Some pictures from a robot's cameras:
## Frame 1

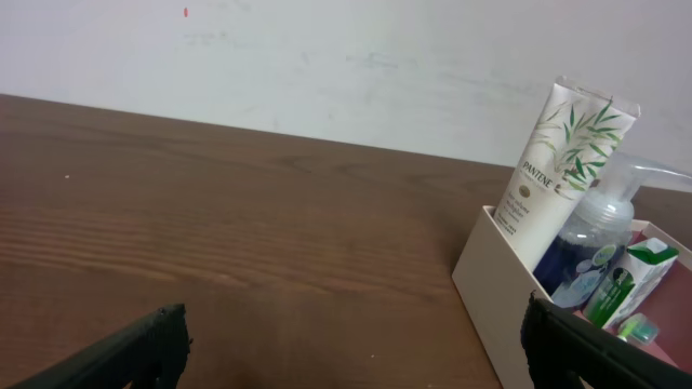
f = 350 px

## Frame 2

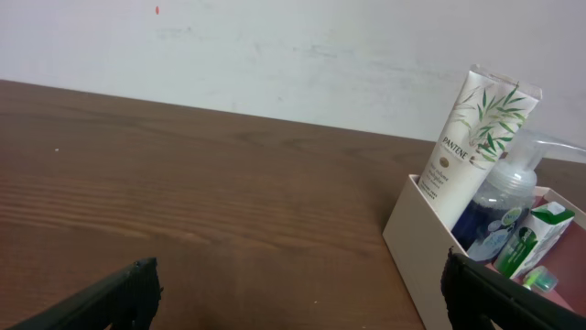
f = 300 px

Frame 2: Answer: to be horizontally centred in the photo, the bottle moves left.
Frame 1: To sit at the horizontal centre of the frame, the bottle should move left.
